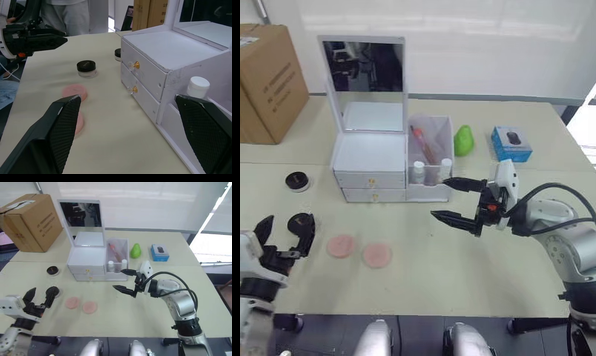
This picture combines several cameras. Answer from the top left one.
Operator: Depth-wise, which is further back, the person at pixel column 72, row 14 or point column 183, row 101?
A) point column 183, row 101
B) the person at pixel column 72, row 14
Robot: B)
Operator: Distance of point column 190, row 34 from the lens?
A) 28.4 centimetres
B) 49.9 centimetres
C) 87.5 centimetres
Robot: A)
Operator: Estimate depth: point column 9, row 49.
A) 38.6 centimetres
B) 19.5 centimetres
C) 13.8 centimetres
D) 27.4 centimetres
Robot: D)
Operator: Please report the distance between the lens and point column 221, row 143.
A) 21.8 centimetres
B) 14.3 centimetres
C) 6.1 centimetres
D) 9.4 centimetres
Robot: C)
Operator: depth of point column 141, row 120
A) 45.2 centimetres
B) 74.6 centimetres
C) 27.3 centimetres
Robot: C)
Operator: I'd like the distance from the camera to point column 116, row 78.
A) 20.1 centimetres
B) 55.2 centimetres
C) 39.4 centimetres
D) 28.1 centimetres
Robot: C)
